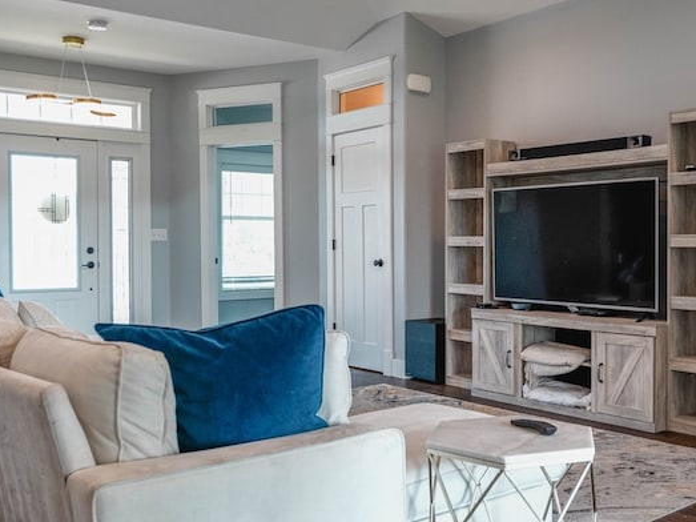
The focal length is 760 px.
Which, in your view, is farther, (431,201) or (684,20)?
(431,201)

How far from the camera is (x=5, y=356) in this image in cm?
210

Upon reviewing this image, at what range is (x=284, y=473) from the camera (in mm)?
1718

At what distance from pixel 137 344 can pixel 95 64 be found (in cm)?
615

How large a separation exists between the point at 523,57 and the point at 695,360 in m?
2.62

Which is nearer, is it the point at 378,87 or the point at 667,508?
the point at 667,508

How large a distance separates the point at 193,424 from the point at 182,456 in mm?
92

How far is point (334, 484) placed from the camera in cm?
181

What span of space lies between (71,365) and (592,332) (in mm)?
3469

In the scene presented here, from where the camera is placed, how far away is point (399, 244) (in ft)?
19.8

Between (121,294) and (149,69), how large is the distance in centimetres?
220

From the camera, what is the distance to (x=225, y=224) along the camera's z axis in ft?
26.5

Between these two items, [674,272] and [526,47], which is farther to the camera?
[526,47]

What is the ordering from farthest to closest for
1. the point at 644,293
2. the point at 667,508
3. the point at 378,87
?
the point at 378,87, the point at 644,293, the point at 667,508

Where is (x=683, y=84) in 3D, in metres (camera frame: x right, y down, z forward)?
(2.04, -1.07, 4.57)

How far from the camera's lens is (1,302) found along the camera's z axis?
9.23 ft

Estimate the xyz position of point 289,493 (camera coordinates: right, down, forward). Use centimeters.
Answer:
(-13, 52, 173)

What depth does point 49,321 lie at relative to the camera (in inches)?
110

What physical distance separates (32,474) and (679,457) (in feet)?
10.1

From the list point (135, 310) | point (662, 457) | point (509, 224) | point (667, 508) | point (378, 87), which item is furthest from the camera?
point (135, 310)

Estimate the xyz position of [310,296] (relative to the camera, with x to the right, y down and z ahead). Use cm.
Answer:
(-34, 33, 708)

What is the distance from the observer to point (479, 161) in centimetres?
584

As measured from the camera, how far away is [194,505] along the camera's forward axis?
159cm
